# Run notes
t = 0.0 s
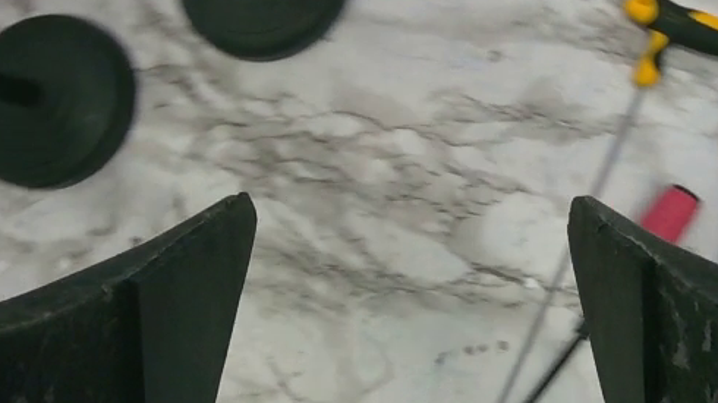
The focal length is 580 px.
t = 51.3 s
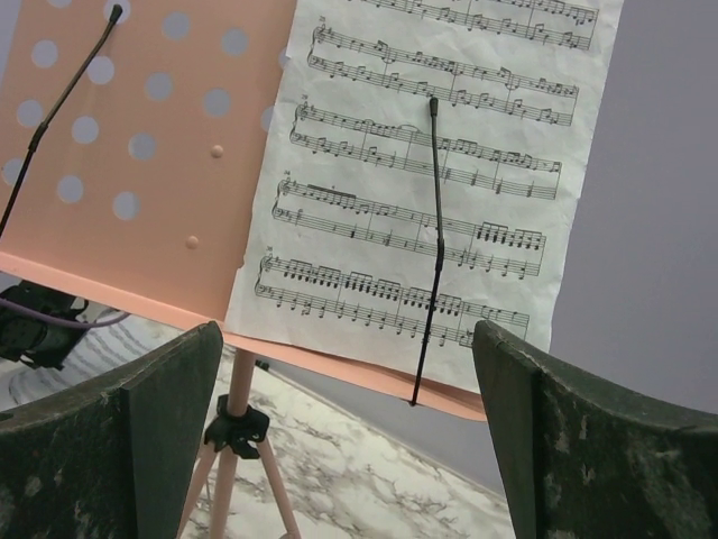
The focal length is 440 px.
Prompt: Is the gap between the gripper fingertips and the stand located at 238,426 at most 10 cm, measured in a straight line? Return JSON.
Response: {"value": false}

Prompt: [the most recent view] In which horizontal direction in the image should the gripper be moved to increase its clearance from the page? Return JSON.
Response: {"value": "right"}

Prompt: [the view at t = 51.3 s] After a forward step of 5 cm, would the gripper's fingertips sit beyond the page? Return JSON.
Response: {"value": false}

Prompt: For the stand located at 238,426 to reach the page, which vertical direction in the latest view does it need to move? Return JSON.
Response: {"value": "up"}

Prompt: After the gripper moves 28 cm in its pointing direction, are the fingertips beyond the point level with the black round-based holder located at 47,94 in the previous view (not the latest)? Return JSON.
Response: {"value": true}

